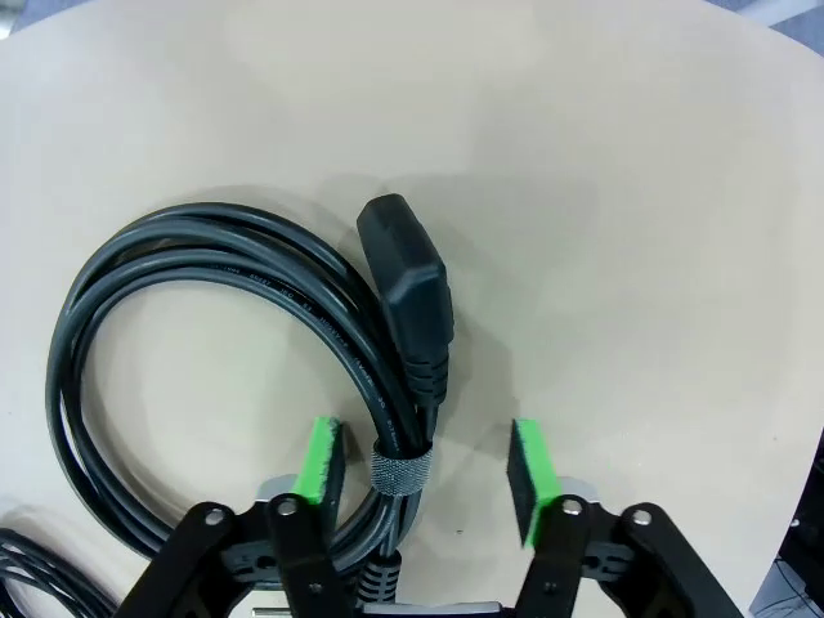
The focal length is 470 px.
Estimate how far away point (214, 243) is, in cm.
13.5
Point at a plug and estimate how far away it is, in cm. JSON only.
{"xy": [407, 267], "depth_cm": 10.7}
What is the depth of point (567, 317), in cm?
14.8
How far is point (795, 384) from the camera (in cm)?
15.6
